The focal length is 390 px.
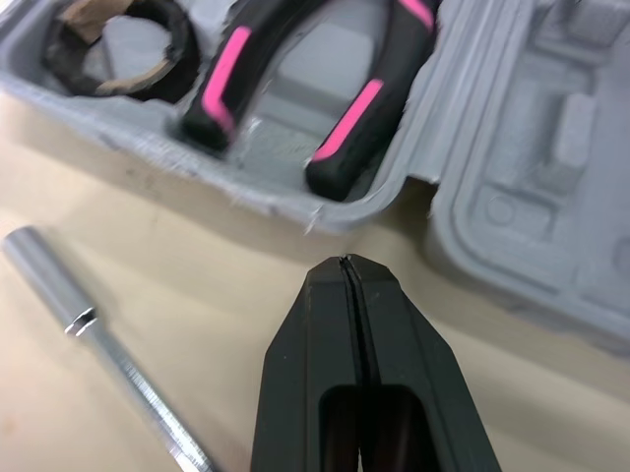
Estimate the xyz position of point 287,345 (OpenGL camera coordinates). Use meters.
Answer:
(-0.004, -0.018, -0.065)

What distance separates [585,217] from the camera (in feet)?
0.34

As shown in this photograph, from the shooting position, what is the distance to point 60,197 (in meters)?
0.13

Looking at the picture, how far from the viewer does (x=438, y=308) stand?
0.10 m

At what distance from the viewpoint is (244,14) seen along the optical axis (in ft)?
0.37

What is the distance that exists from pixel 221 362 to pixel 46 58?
10.8 cm

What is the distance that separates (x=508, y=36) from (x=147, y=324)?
0.13 m

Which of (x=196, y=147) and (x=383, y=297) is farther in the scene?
(x=196, y=147)

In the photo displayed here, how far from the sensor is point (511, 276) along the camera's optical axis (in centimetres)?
8.8

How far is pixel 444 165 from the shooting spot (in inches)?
3.66

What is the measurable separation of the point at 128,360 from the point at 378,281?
76mm

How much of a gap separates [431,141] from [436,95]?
1.4 centimetres

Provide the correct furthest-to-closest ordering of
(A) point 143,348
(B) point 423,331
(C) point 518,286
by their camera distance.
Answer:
(A) point 143,348 > (C) point 518,286 > (B) point 423,331

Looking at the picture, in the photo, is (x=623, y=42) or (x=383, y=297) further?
(x=623, y=42)

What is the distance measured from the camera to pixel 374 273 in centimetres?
7.9

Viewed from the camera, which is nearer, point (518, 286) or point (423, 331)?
point (423, 331)

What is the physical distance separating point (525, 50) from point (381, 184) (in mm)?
73

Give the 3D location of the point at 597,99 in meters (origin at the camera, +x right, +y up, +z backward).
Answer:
(0.086, 0.041, -0.114)

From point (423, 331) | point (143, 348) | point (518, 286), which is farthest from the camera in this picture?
point (143, 348)

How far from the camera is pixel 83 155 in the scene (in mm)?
129

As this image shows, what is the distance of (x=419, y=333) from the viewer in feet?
0.22

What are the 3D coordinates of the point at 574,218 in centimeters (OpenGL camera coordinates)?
(7.1, 0.5, -10.3)

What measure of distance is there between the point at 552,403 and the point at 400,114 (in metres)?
0.08
